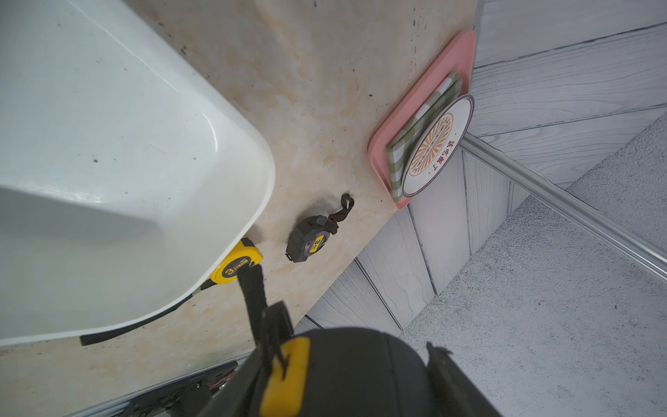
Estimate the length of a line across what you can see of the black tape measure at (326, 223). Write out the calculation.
True size ≈ 13.8 cm
Edges: (286, 253), (353, 205)
Apparent size = √((353 - 286)² + (253 - 205)²) = 82 px
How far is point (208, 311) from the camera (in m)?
0.342
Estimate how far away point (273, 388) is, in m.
0.062
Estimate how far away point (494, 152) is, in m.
0.565
